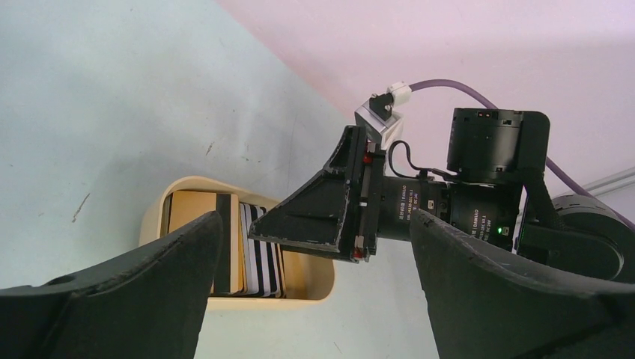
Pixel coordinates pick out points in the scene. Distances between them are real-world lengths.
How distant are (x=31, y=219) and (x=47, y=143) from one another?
0.060 meters

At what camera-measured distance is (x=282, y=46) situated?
0.533m

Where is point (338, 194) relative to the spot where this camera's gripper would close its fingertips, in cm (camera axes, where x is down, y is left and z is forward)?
(-0.7, -1.7, 10.4)

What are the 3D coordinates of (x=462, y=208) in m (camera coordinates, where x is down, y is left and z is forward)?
(0.022, -0.115, 0.257)

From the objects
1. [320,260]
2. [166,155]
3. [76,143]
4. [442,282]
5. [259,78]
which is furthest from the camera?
[259,78]

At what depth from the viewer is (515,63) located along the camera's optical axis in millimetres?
550

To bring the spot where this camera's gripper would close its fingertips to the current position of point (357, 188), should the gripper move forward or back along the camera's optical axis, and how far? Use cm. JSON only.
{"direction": "forward", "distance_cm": 10.1}

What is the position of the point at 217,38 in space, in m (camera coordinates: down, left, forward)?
(-0.197, 0.140, 0.442)

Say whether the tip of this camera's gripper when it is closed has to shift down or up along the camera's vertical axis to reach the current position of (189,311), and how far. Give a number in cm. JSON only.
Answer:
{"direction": "down", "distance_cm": 2.8}

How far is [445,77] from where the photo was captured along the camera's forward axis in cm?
57.4

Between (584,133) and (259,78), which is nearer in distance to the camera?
(259,78)

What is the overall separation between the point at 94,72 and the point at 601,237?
0.412 metres

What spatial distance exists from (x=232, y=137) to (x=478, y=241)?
0.325 m

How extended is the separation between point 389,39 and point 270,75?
20.3 centimetres

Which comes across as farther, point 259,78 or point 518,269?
point 259,78

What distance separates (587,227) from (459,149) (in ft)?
0.325

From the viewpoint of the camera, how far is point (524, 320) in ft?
0.223

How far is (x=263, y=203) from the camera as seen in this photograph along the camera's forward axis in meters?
0.322

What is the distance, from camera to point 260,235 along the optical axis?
260 mm

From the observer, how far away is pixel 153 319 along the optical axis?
0.290 ft

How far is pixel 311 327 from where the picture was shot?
34.1 centimetres

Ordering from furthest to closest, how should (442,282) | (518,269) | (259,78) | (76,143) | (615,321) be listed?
(259,78), (76,143), (442,282), (518,269), (615,321)

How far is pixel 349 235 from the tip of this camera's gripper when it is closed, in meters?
0.103

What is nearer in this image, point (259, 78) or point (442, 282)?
point (442, 282)

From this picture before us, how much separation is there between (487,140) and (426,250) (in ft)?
0.539

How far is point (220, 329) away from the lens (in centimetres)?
26.9

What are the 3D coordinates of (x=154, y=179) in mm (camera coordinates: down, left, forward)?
(-1, 147, 285)
